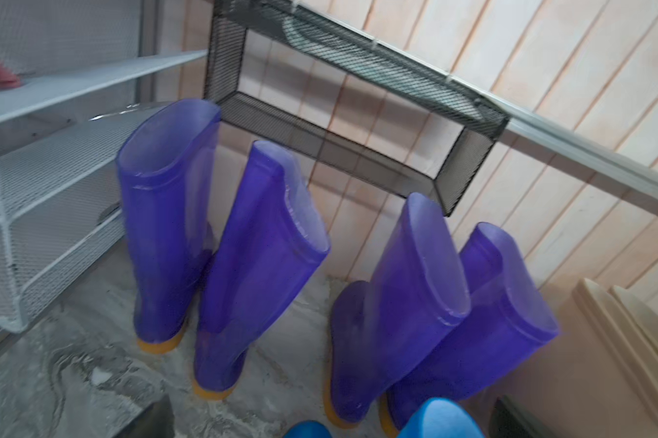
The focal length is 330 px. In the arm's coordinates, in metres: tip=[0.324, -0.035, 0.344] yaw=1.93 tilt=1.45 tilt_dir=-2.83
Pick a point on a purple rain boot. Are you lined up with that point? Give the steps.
Purple rain boot: pixel (393, 314)
Going straight down, the gripper lands: below the picture
Offset right in the picture ≈ 0.105 m
Offset up in the picture ≈ 0.163 m
Picture right, in the arm's axes = (cos(yaw), sin(yaw)) = (cos(1.93), sin(1.93)) = (-0.352, 0.936)
Picture up, in the arm's axes = (-sin(yaw), cos(yaw)) = (-0.936, -0.352)
Move = offset right × picture right + offset up × picture up = 0.105 × (-0.352, 0.936) + 0.163 × (-0.936, -0.352) = (-0.190, 0.041) m
Goal = tip + move = (0.324, -0.035) + (-0.190, 0.041) = (0.134, 0.006) m
Length of the move = √((-0.190)² + 0.041²) = 0.194 m
Lined up (within 0.02 m)? 0.194 ≥ 0.02, so no
